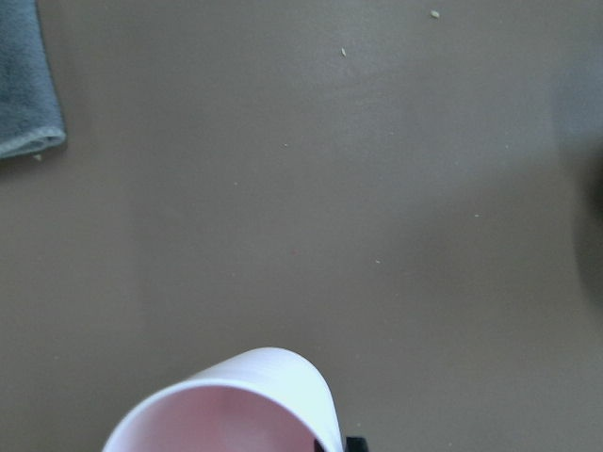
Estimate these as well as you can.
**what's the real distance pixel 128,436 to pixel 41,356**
roughly 9.3 cm

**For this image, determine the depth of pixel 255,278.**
roughly 23.4 cm

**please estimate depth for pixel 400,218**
roughly 23.7 cm

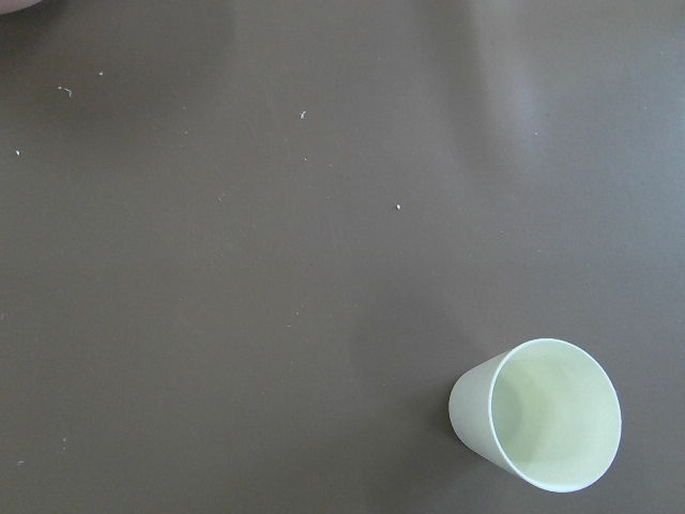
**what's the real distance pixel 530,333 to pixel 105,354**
roughly 28.7 cm

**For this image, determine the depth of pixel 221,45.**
roughly 38.0 cm

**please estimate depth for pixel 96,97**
roughly 35.2 cm

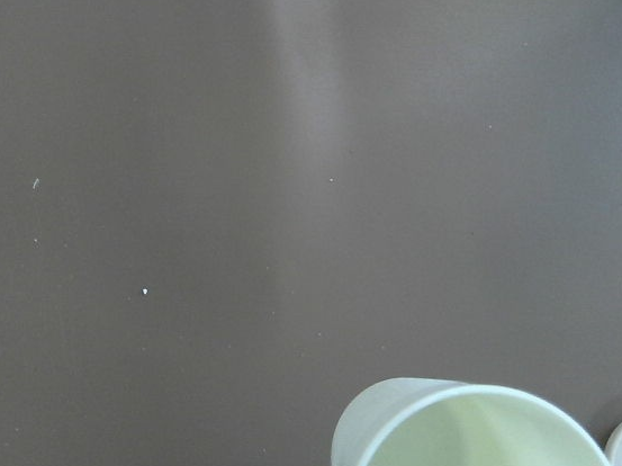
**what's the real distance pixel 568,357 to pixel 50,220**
roughly 34.3 cm

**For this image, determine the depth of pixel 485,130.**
roughly 36.0 cm

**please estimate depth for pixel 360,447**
roughly 18.7 cm

